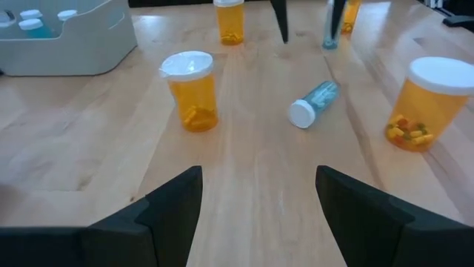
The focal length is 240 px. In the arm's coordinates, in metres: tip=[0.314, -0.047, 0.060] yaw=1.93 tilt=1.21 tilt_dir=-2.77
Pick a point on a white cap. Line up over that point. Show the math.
White cap: at (187, 66)
Going straight down, the gripper lands at: (259, 247)
Gap right in the image ≈ -0.053 m
Gap up in the image ≈ 0.123 m
Image right, in the arm's axes = (cos(yaw), sin(yaw)) = (cos(1.93), sin(1.93)) = (-0.352, 0.936)
Image up, in the arm's axes = (-sin(yaw), cos(yaw)) = (-0.936, -0.352)
Move = gap right × image right + gap up × image up = -0.053 × (-0.352, 0.936) + 0.123 × (-0.936, -0.352) = (-0.096, -0.093) m
New position = tip + move = (0.314, -0.047) + (-0.096, -0.093) = (0.218, -0.140) m
Length of the move = √((-0.096)² + (-0.093)²) = 0.134 m
Lined up already (within 0.02 m)? 0.134 ≥ 0.02, so no
